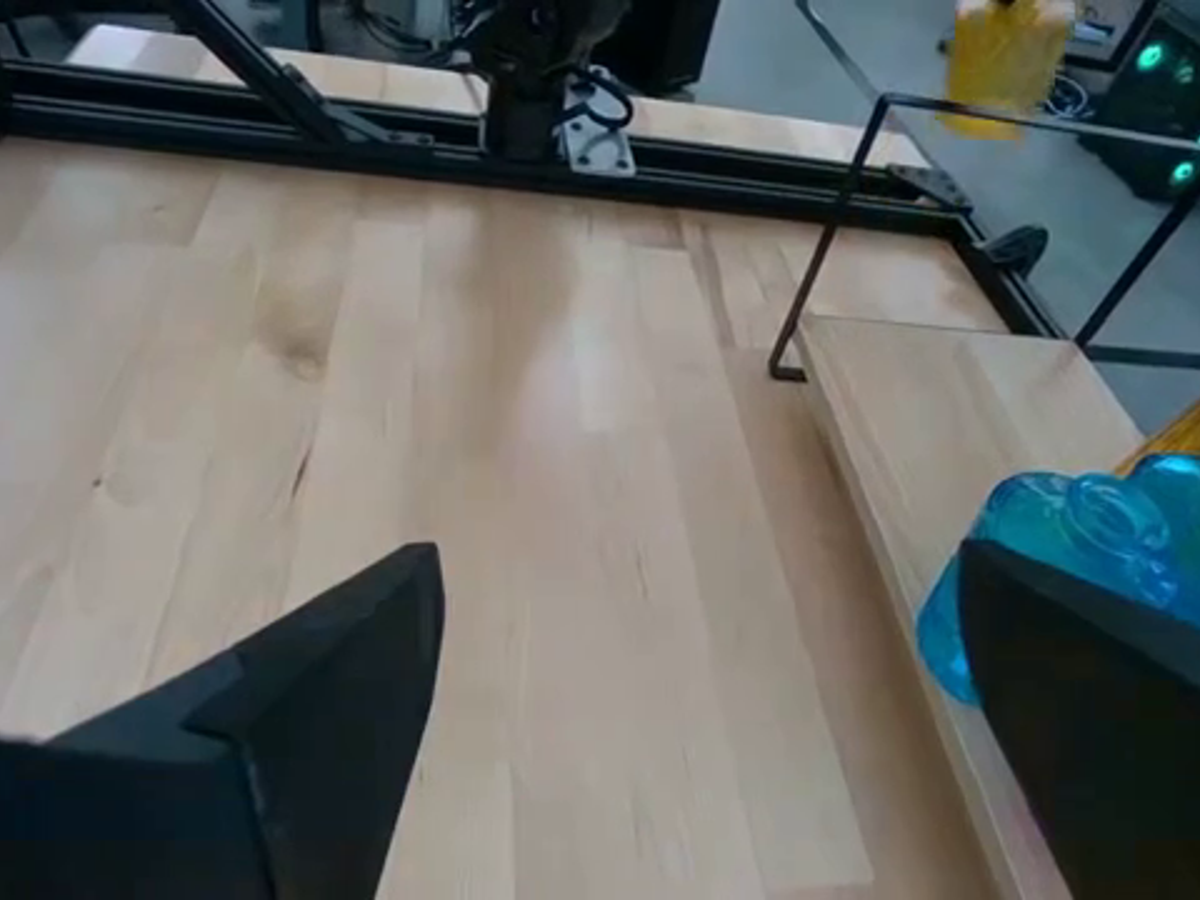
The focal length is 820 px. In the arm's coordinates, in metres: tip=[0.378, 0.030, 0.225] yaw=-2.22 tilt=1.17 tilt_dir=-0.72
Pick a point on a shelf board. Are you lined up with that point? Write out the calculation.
Shelf board: pixel (943, 428)
Spot straight below the gripper: below the picture
Offset right in the picture ≈ 0.202 m
Offset up in the picture ≈ 0.263 m
Picture right, in the arm's axes = (cos(yaw), sin(yaw)) = (cos(-2.22), sin(-2.22)) = (-0.605, -0.797)
Picture up, in the arm's axes = (-sin(yaw), cos(yaw)) = (0.797, -0.605)
Move = offset right * picture right + offset up * picture up = 0.202 * (-0.605, -0.797) + 0.263 * (0.797, -0.605) = (0.087, -0.320) m
New position = tip + move = (0.378, 0.030) + (0.087, -0.320) = (0.465, -0.290) m
Distance to move = sqrt(0.087^2 + (-0.320)^2) = 0.332 m
Lined up (within 0.02 m)? 0.332 >= 0.02, so no
